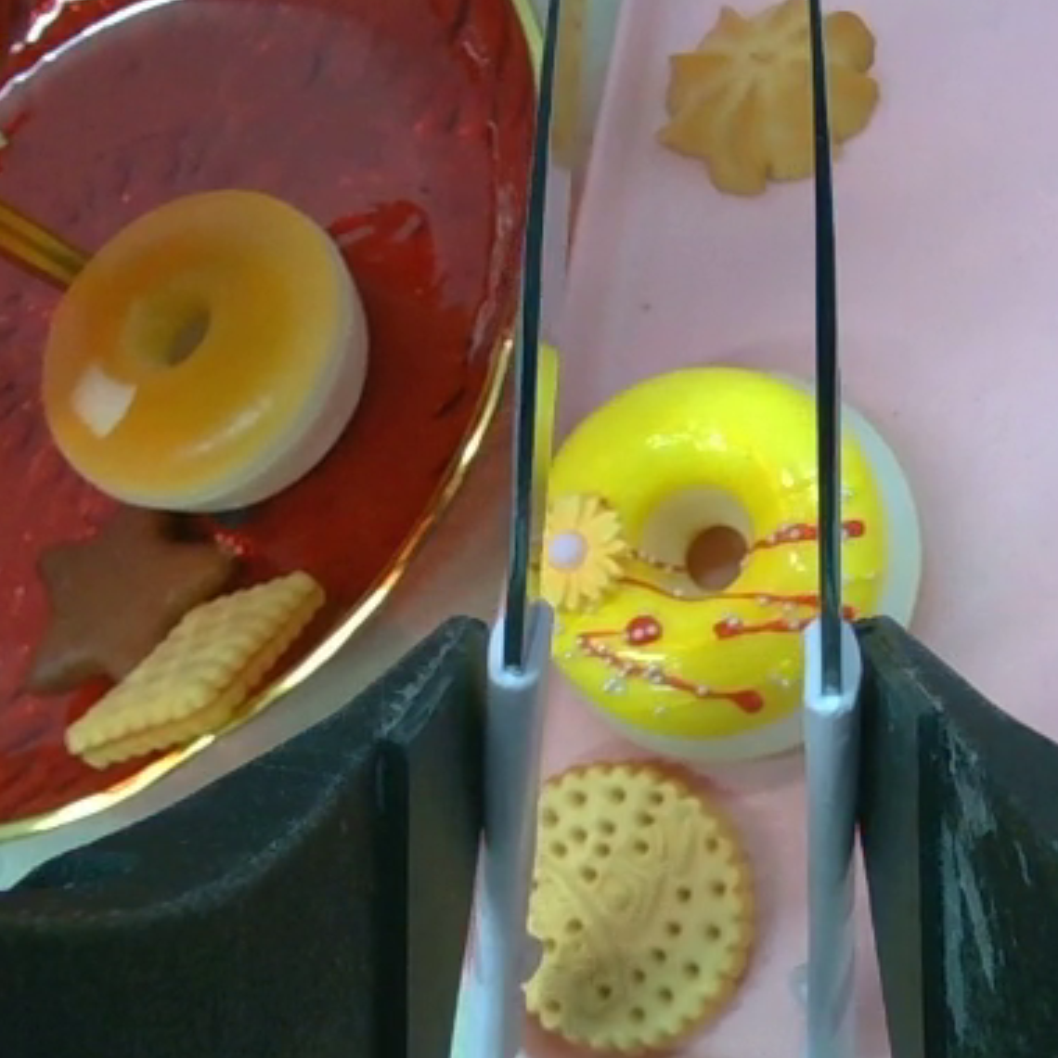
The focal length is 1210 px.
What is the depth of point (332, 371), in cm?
23.4
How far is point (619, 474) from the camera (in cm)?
20.4
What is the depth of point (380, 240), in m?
0.264
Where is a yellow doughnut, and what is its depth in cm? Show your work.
Pixel: (204, 341)
Edges: (45, 352), (366, 352)
Size in the image = 366 - 45 = 321 px
Physical size ~ 6.5 cm
Distance = focal length * physical size / size in the image = 1210 * 6.5 / 321 = 24.5 cm
